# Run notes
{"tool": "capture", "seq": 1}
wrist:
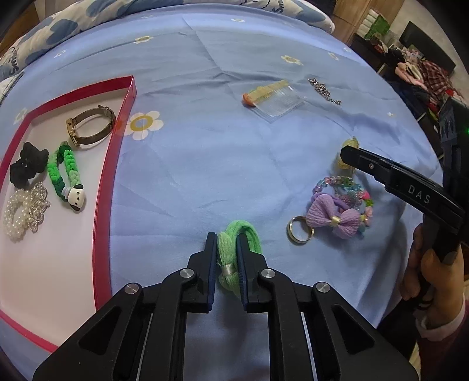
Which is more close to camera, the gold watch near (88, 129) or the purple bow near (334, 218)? The purple bow, by the look of it.
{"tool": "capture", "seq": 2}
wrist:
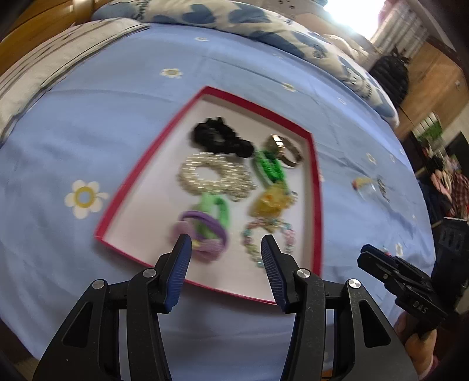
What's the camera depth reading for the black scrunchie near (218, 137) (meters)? 0.230 m or so.
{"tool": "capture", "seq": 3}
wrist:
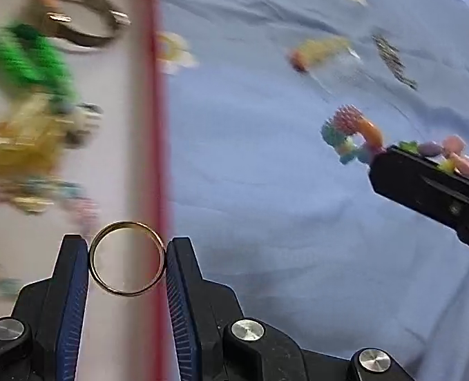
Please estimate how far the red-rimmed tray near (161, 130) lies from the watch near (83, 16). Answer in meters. 0.117 m or so.
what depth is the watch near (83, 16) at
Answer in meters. I'd say 0.254 m.
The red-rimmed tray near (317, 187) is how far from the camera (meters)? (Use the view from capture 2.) Maybe 0.231 m.
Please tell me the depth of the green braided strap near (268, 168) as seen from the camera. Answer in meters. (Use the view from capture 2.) Its depth is about 0.226 m.
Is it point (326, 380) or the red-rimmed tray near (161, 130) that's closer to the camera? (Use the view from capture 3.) Point (326, 380), I think.
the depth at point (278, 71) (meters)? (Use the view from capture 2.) 0.473 m from the camera.
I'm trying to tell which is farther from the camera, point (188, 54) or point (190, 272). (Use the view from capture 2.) It's point (188, 54).
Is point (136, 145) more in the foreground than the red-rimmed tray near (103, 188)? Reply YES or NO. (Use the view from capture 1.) NO
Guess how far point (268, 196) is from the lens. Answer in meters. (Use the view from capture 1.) Maybe 0.150 m.
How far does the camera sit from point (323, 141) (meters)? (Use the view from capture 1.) It's roughly 0.193 m from the lens.
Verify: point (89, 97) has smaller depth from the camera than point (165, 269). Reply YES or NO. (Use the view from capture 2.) NO
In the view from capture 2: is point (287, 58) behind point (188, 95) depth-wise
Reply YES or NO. YES
